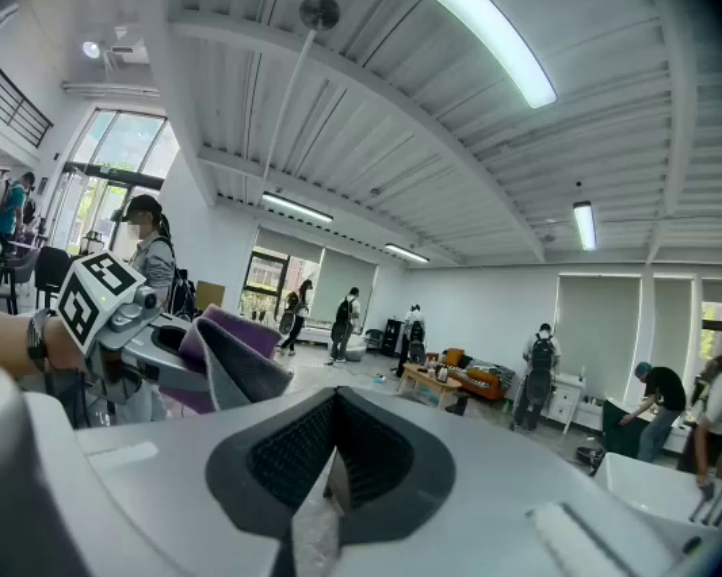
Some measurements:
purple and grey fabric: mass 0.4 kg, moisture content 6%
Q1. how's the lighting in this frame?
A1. Bright, daylight plus ceiling lights

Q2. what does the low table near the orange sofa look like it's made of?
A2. Wood, by the look of it

Q3. dist the spot at [520, 230] to the cloth at [232, 352]? Use m. Leave out the unit.
A3. 3.5

Q4. In this picture, how far from the camera is the spot at [408, 237]? Use m. Leave out the unit.
A4. 3.9

Q5. Could you estimate how far the spot at [346, 179] is from the camera? Use m. Leave out the unit.
A5. 2.6

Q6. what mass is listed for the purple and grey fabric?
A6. The listed mass is 0.4 kg.

Q7. What is the distance between the camera and the spot at [520, 230]? Use m. Leave out the unit.
A7. 2.5

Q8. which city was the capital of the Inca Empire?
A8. Cusco was the capital of the Inca Empire.

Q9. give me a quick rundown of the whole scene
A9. It's a wide fisheye view of a big white room with a ribbed ceiling, strip lights and tall windows. Several people wearing backpacks are standing or working around the room, with an orange sofa and a low table at the back. Up close there's a grey gripper, and at left an arm with a marker-tagged device next to purple and grey fabric.

